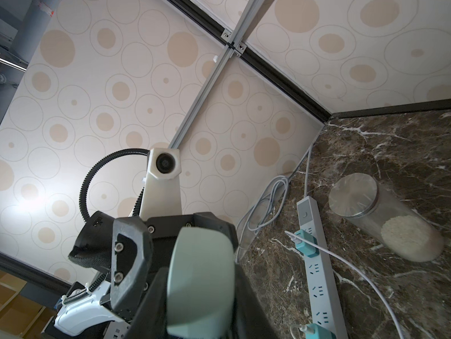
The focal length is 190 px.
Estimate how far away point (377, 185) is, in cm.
26.4
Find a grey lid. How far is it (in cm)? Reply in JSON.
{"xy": [354, 193], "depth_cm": 28.3}
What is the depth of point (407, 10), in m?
0.33
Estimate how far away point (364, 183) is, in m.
0.28
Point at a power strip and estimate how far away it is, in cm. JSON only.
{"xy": [327, 315], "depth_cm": 34.9}
